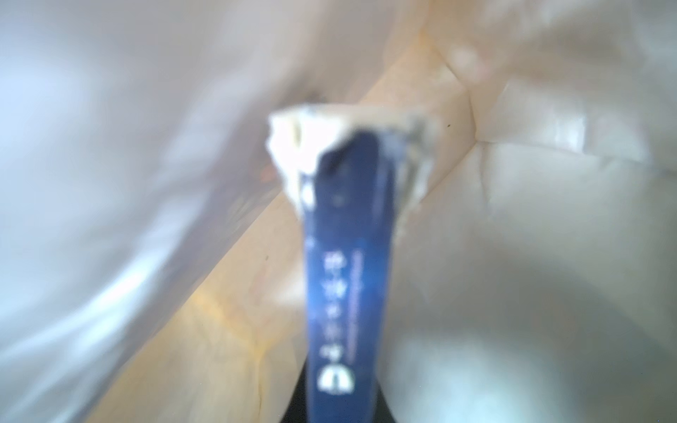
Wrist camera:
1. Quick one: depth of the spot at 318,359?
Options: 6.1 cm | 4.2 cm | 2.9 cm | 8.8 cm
6.1 cm
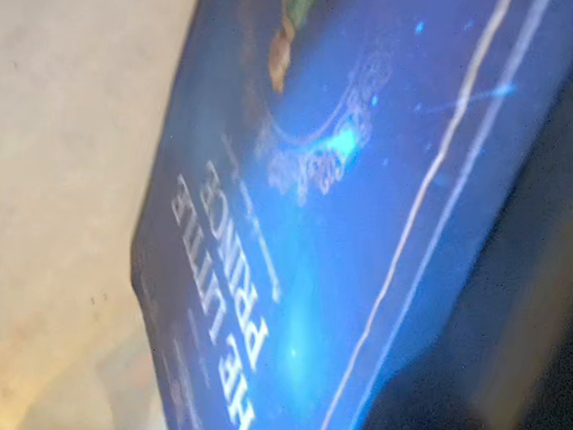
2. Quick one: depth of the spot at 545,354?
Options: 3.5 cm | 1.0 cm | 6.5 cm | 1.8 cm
6.5 cm
